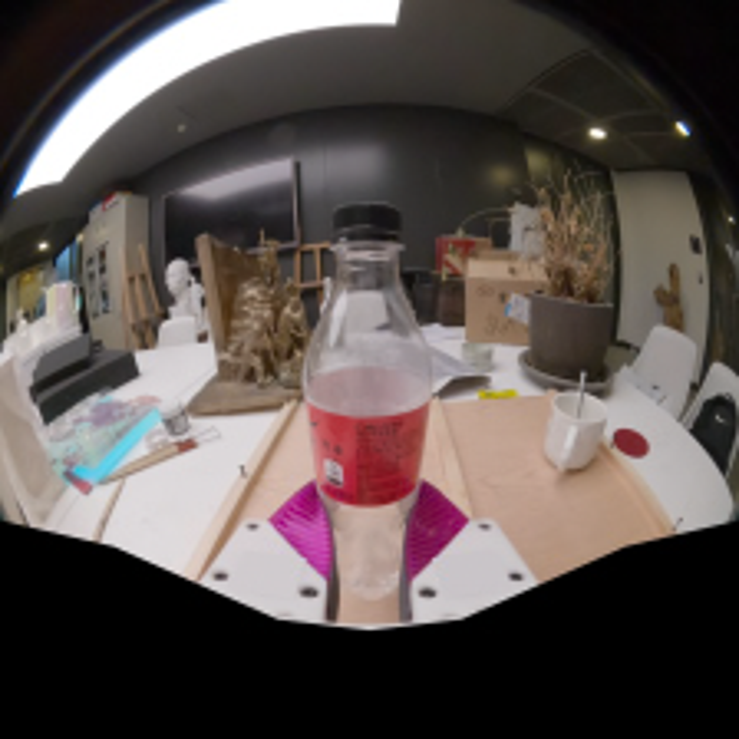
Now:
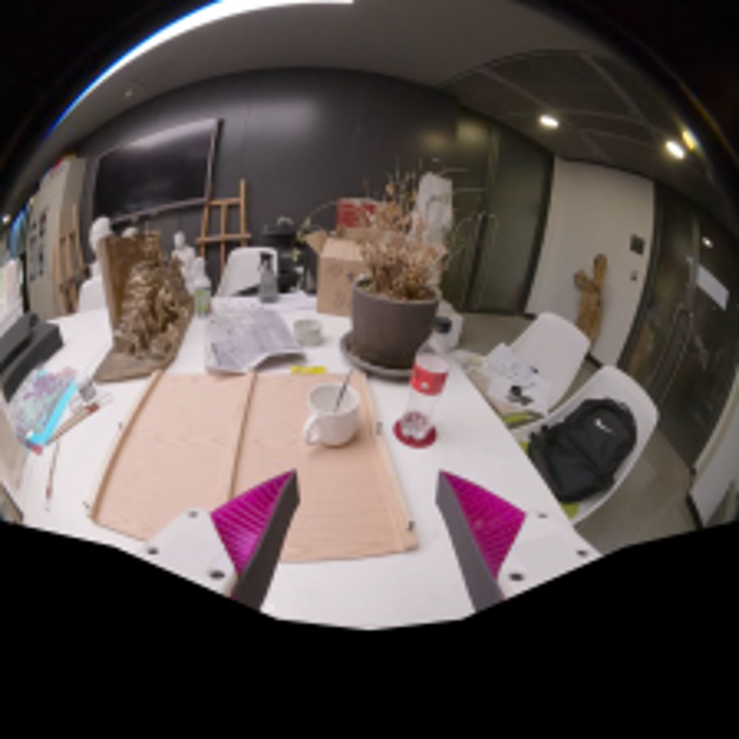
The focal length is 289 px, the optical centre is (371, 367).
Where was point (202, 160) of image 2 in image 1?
[285, 202]
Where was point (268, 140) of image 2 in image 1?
[351, 181]
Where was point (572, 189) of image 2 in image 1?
[632, 201]
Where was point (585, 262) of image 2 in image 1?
[661, 275]
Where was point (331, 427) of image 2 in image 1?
[588, 441]
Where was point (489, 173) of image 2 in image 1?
hidden
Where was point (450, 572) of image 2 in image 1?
out of view
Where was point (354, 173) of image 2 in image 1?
[444, 211]
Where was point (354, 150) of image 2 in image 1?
[439, 187]
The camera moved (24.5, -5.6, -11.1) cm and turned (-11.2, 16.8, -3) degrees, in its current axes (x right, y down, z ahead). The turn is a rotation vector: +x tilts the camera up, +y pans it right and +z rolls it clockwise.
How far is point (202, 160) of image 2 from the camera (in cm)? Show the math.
Same point in image 1: (285, 202)
Lens distortion: too large to triangulate
Depth ~ 160.3 cm
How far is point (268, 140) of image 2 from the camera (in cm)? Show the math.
Same point in image 1: (351, 181)
Lens distortion: too large to triangulate
Depth ~ 175.7 cm
